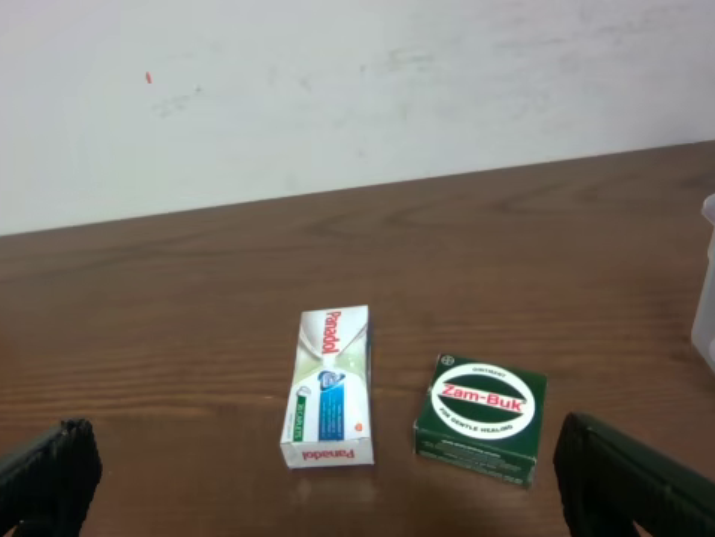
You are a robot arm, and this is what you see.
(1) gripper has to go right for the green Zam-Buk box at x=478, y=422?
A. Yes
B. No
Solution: A
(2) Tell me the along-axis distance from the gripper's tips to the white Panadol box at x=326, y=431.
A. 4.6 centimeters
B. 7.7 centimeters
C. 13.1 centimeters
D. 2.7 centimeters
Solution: C
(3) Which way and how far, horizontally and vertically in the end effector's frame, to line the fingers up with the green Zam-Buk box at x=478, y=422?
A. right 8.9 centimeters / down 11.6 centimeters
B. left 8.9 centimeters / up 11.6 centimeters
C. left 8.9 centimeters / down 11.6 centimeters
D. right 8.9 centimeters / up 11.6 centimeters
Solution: A
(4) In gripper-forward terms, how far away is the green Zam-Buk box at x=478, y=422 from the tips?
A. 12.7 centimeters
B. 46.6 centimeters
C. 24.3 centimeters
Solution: A
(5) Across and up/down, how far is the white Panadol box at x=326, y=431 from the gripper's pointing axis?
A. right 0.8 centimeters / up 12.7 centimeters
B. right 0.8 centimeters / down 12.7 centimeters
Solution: B
